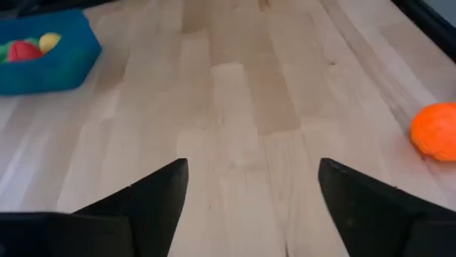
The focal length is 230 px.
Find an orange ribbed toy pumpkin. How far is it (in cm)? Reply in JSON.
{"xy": [432, 128], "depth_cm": 19.2}
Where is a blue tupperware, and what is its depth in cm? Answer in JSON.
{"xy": [55, 72], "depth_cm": 33.3}
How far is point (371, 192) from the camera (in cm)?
7.3
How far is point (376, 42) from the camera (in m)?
0.30
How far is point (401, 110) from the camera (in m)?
0.24
